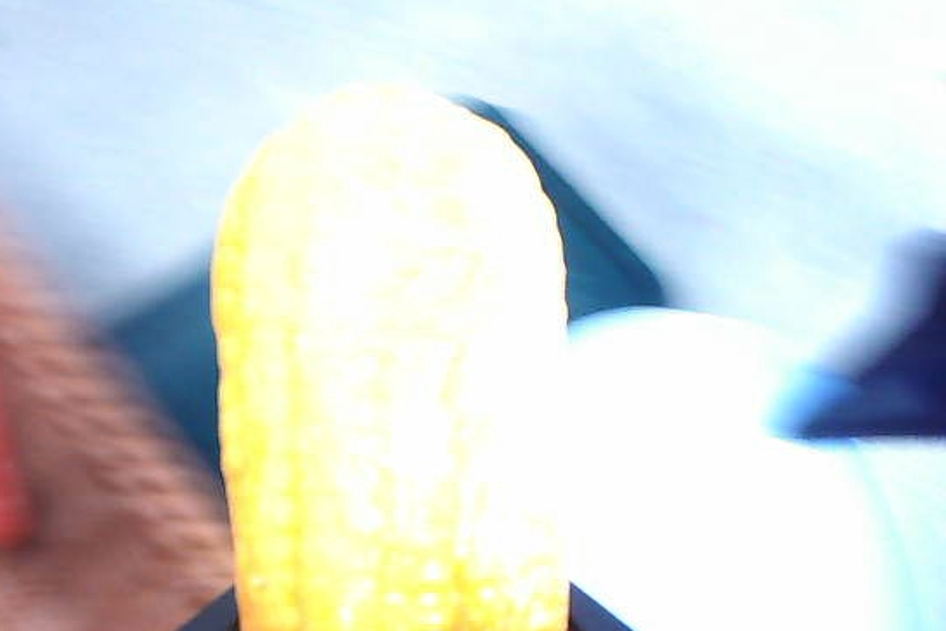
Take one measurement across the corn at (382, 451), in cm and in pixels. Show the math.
Physical span ≈ 3.8 cm
Endpoints: (223, 452), (556, 450)
Span in the image = √((556 - 223)² + (452 - 450)²) = 333 px
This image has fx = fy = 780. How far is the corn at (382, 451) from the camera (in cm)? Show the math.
Depth = focal length · physical span / span in the image = 780 · 3.8 / 333 = 8.9 cm
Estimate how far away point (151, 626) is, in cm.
24.7
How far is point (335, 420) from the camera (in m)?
0.08
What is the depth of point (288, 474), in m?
0.08
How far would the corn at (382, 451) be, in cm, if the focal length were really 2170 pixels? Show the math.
Depth = focal length · physical span / span in the image = 2170 · 3.8 / 333 = 24.8 cm
